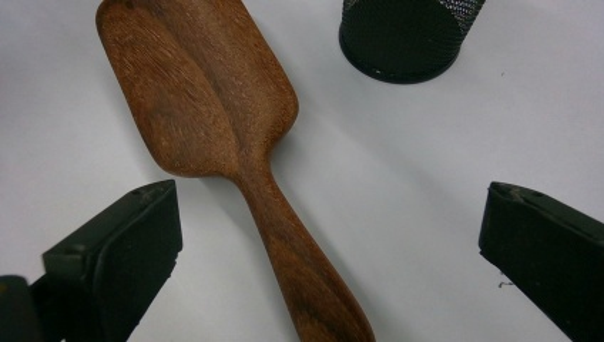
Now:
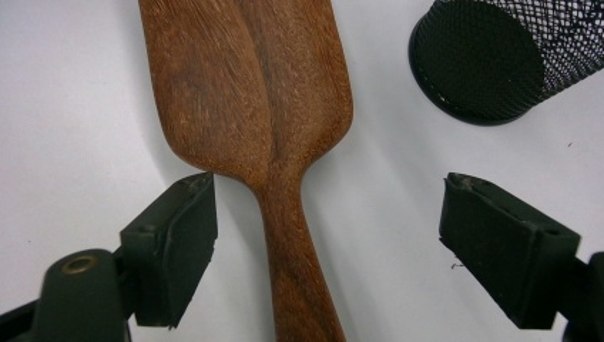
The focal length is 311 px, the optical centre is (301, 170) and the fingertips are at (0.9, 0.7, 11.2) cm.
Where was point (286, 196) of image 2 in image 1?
[257, 175]
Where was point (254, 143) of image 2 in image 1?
[221, 141]
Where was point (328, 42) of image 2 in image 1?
[260, 53]
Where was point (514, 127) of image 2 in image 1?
[448, 74]
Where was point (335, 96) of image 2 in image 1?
[276, 89]
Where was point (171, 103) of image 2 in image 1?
[152, 133]
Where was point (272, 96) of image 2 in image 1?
[226, 103]
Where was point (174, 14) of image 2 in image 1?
[140, 70]
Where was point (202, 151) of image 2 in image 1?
[184, 161]
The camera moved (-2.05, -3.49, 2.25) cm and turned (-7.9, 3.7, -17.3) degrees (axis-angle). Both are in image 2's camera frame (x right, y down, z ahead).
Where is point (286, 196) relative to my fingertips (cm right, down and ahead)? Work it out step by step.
Same point in image 1: (257, 175)
Lens distortion: small
Without the rotation = (257, 175) rotated by (7.9, -3.7, 17.3) degrees = (243, 116)
Parallax in y = 116 - 196 = -80 px
Pixels from centre = 116 - 170 = -54 px
Depth = (focal length * move down - pixels from centre * move ahead) / parallax = (311 * (-3.49) - (-54) * 2.25) / (-80) = (-1085.39 - (-121.5)) / (-80) = -963.89 / (-80) = 12.0 cm
Right of the camera = (x - centre x) * depth / focal length = (286 - 301) * 12.0 / 311 = -0.6 cm
Down from the camera = (y - centre y) * depth / focal length = (196 - 170) * 12.0 / 311 = 1.0 cm
Offset = (right, down, depth) - fingertips = (-0.6, 1.0, 12.0) - (0.9, 0.7, 11.2) = (-1.5, 0.3, 0.8) cm
Is that point where the fingertips would close? maybe
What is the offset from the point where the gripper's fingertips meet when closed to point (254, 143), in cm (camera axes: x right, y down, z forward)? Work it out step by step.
Same point in image 1: (221, 141)
Lens distortion: small
Without the rotation = (221, 141) rotated by (7.9, -3.7, 17.3) degrees = (216, 70)
Parallax in y = 70 - 143 = -73 px
Pixels from centre = 70 - 170 = -100 px
Depth = (focal length * move down - pixels from centre * move ahead) / parallax = (311 * (-3.49) - (-100) * 2.25) / (-73) = (-1085.39 - (-225)) / (-73) = -860.39 / (-73) = 11.8 cm
Right of the camera = (x - centre x) * depth / focal length = (254 - 301) * 11.8 / 311 = -1.8 cm
Down from the camera = (y - centre y) * depth / focal length = (143 - 170) * 11.8 / 311 = -1.0 cm
Offset = (right, down, depth) - fingertips = (-1.8, -1.0, 11.8) - (0.9, 0.7, 11.2) = (-2.7, -1.7, 0.6) cm
Is that point where the fingertips would close? maybe
